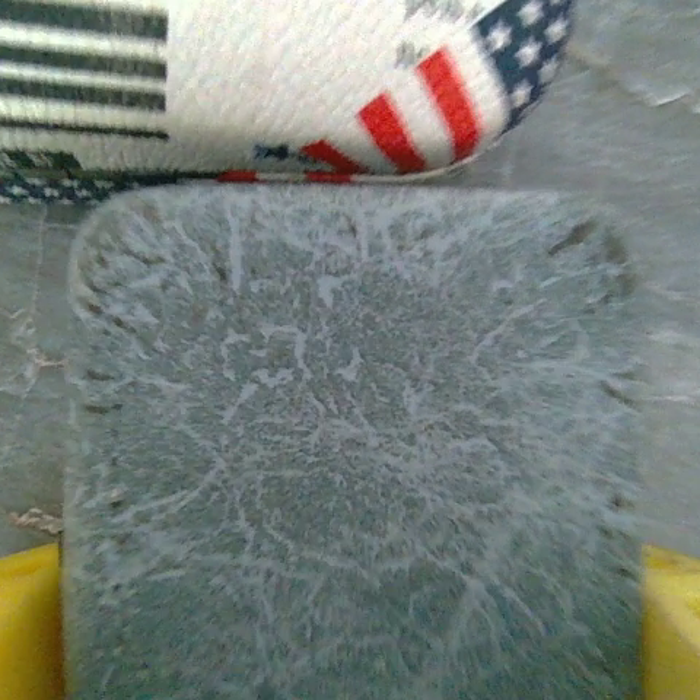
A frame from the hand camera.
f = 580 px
The flag-printed case at [235, 88], compared to the grey block at [355, 438], appears on the left side in the image.
Sliding the flag-printed case at [235, 88] over to the grey block at [355, 438] would move it in the image in this vertical direction: down.
